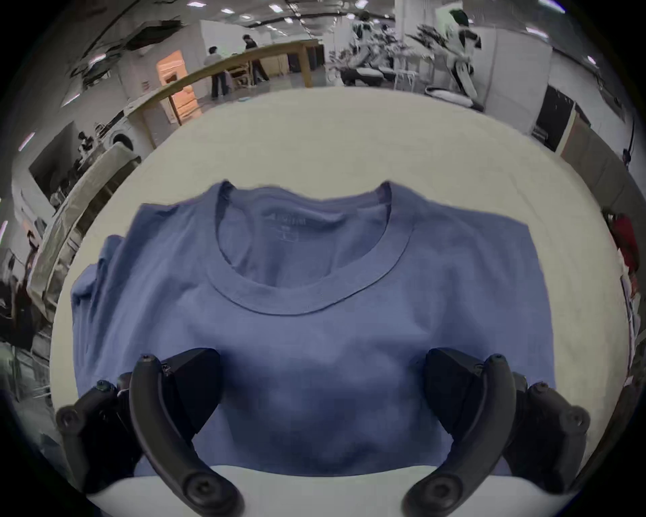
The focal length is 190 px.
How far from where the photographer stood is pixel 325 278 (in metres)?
0.10

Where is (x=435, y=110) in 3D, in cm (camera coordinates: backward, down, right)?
(-34.0, -38.6, 29.1)

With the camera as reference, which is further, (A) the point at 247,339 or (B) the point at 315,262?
(B) the point at 315,262

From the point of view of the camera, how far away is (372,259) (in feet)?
0.36

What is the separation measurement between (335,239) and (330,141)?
18.0 cm

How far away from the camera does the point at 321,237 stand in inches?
4.74

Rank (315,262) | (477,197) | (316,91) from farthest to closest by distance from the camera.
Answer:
(316,91) → (477,197) → (315,262)

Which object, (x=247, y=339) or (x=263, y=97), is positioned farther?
(x=263, y=97)

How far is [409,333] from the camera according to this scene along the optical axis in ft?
0.29

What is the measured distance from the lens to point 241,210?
0.453 feet

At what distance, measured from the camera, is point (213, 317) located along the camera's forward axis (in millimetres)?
99

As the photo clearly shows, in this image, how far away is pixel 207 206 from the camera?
13.9cm

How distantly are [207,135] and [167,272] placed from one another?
0.40 metres

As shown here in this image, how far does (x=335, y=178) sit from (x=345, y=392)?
0.17m

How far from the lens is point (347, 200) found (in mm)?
140

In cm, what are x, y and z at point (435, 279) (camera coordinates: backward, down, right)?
(-10.6, 1.3, 7.0)

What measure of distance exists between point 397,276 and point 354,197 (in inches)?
2.88

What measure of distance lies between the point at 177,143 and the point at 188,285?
521 mm

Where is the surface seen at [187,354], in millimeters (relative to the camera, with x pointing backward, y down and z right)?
(-67, 44, -63)

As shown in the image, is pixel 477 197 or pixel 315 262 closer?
pixel 315 262

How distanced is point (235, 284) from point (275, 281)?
0.03 meters

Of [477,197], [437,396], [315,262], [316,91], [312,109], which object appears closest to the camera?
[437,396]

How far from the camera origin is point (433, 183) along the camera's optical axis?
165 millimetres
